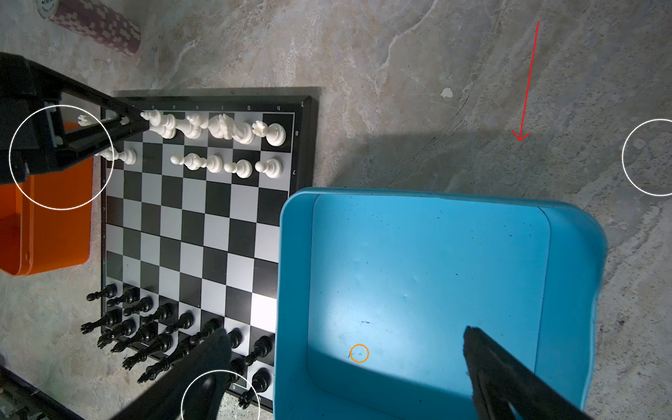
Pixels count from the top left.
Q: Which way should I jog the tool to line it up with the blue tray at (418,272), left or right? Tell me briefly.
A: From what I can see, right.
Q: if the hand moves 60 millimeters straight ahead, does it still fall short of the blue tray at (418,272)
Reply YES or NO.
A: YES.
